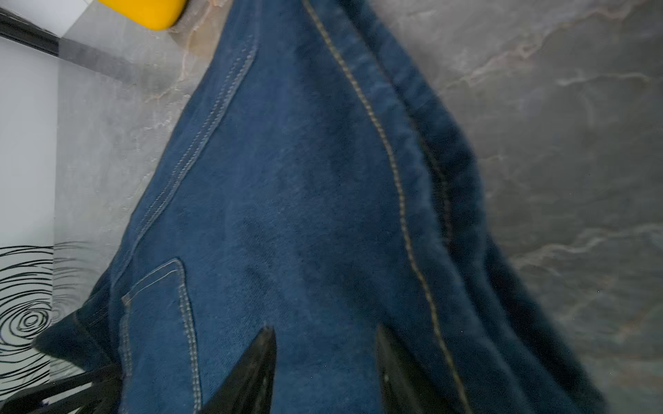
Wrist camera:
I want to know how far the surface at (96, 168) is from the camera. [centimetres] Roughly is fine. 35
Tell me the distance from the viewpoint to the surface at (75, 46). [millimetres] 424
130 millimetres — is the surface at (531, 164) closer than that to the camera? yep
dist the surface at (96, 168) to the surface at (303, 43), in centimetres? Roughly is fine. 41
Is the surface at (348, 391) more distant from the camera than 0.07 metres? yep
